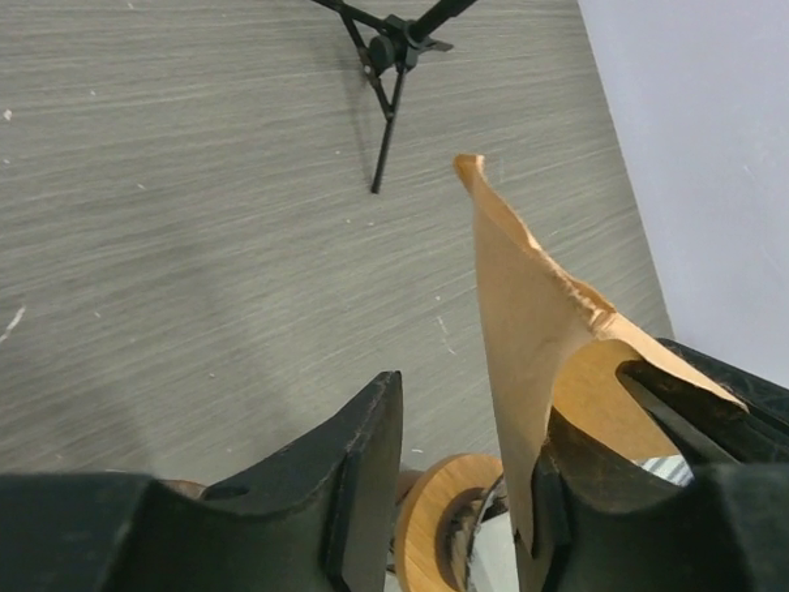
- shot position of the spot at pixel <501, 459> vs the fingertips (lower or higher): lower
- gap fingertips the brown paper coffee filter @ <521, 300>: 4.2 cm
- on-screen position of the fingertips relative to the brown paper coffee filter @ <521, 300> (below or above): below
